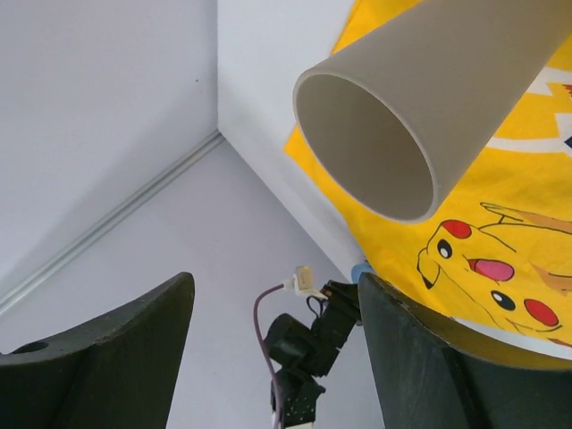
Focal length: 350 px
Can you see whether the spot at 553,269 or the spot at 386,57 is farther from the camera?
The spot at 553,269.

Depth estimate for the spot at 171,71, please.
~522 mm.

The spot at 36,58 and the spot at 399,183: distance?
~352 mm.

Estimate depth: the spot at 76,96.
~410 mm.

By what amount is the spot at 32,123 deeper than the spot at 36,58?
~67 mm.

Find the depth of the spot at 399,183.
~184 mm.

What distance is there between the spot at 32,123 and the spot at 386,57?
~422 mm.

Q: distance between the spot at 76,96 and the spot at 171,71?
~155 mm.

